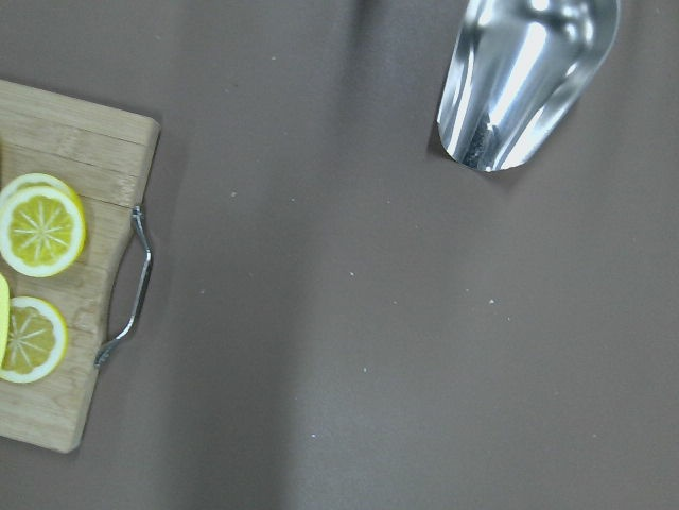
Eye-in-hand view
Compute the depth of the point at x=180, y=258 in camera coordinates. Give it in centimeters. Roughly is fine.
Roughly 36 centimeters.
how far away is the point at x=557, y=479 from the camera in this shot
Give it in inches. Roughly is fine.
Roughly 14 inches.
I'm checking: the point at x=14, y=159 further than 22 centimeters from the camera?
Yes.
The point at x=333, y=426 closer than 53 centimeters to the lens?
Yes.
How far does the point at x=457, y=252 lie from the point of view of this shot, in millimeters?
Roughly 357 millimeters.
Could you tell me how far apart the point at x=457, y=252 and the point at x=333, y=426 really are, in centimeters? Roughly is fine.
Roughly 15 centimeters.
